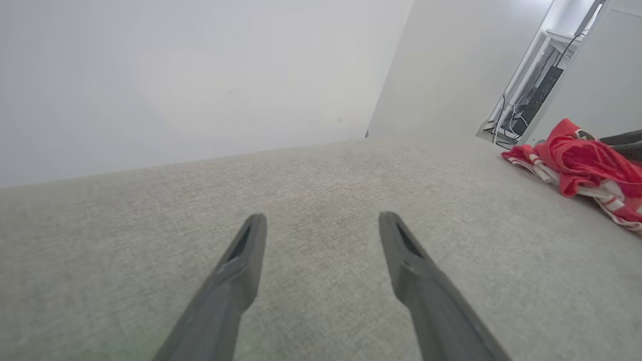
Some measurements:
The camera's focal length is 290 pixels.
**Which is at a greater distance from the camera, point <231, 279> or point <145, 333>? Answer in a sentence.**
Of point <231, 279> and point <145, 333>, the one with the larger depth is point <145, 333>.

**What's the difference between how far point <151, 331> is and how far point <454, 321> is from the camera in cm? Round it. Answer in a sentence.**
In this image, point <151, 331> is behind point <454, 321> by roughly 4 cm.

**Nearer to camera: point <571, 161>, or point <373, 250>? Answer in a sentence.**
Between point <571, 161> and point <373, 250>, the one more in the foreground is point <373, 250>.

